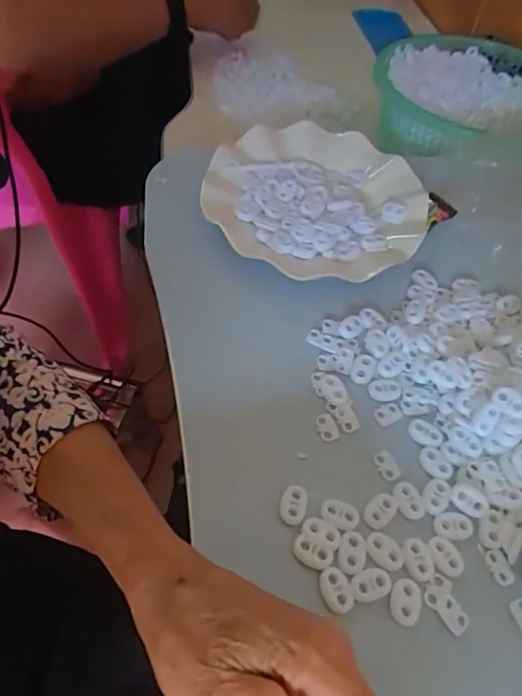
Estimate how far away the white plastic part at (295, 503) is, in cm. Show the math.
Edge pixels: (295, 485), (290, 526)
True size ~ 2.4 cm
Apparent size = sqrt((295 - 290)**2 + (526 - 485)**2) = 41 px
Focal length ~ 490 px
Depth = focal length * true size / apparent size = 490 * 2.4 / 41 = 28.7 cm
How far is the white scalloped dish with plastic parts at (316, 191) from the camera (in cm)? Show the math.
Edge pixels: (200, 201), (430, 201)
True size ~ 19.2 cm
Apparent size = 430 - 200 = 230 px
Depth = focal length * true size / apparent size = 490 * 19.2 / 230 = 40.9 cm
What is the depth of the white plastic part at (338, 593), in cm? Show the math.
Edge pixels: (326, 568), (346, 613)
True size ~ 2.5 cm
Apparent size = sqrt((346 - 326)**2 + (613 - 568)**2) = 49 px
Depth = focal length * true size / apparent size = 490 * 2.5 / 49 = 25.0 cm
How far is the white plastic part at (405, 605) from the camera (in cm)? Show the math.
Edge pixels: (405, 578), (405, 626)
True size ~ 2.5 cm
Apparent size = 626 - 578 = 48 px
Depth = focal length * true size / apparent size = 490 * 2.5 / 48 = 25.5 cm
